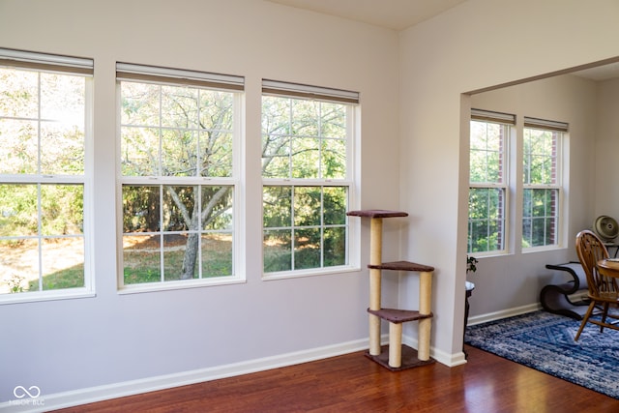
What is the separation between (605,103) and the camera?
536 cm

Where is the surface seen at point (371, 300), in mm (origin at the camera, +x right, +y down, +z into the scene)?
(528, 794, 3547)

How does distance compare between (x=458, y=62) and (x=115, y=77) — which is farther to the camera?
(x=458, y=62)

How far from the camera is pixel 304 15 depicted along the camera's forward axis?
3369 mm

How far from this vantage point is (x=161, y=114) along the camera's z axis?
9.79ft

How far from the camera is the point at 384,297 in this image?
12.5 ft

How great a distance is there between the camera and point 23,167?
2.63m

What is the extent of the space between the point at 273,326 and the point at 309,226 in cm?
86

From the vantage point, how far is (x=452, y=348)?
11.1ft

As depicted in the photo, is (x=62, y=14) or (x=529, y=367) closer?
(x=62, y=14)

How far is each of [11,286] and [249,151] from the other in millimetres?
1776

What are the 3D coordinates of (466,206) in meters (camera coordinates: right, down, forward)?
(1.27, 0.00, 3.38)

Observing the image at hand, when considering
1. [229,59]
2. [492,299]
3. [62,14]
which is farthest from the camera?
[492,299]

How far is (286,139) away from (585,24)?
2121 millimetres

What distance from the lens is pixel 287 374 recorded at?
10.4ft

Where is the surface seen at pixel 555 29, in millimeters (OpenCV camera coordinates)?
(1544, -1110, 2631)

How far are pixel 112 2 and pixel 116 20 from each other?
0.12 m

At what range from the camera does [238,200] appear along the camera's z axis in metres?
3.22

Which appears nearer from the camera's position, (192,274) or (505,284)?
(192,274)

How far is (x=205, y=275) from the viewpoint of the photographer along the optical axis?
10.4 feet

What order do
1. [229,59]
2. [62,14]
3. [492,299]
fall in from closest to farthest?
[62,14]
[229,59]
[492,299]

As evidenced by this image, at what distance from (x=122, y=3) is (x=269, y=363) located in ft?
9.10

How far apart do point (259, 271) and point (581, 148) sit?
4500 mm
